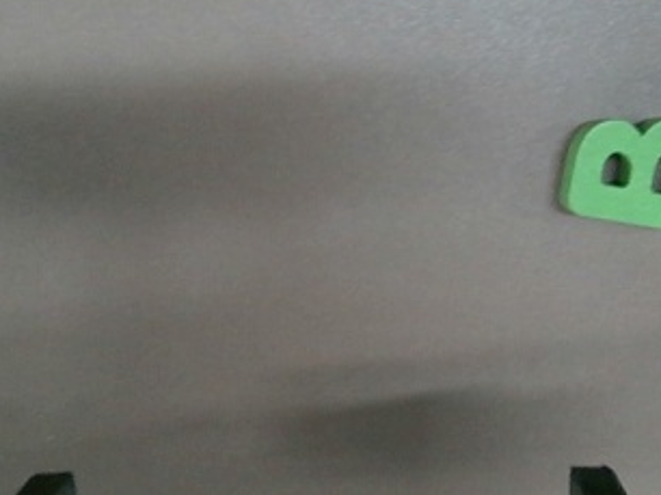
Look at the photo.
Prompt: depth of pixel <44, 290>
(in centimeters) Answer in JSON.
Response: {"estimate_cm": 19.3}

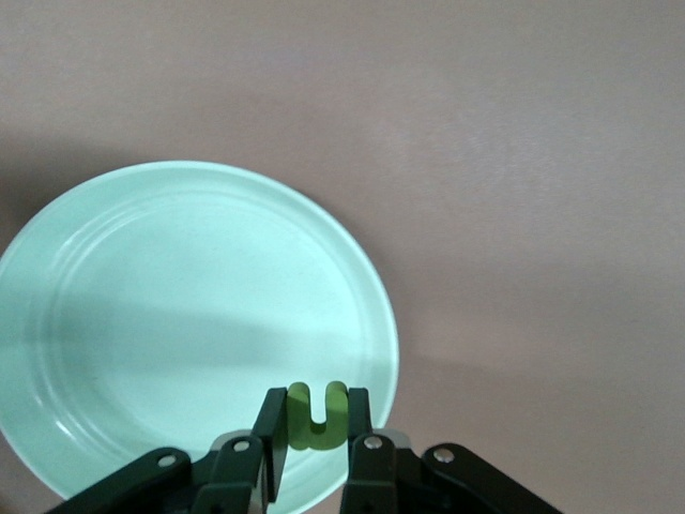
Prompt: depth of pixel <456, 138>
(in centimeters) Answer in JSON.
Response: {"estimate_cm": 21.8}

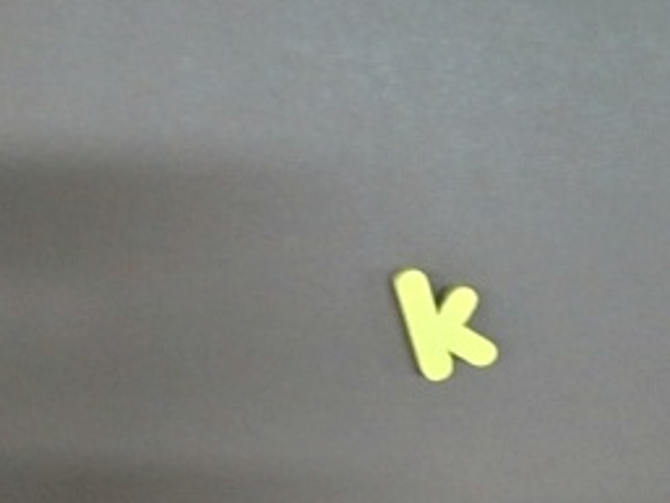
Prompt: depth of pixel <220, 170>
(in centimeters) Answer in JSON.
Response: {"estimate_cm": 28.7}

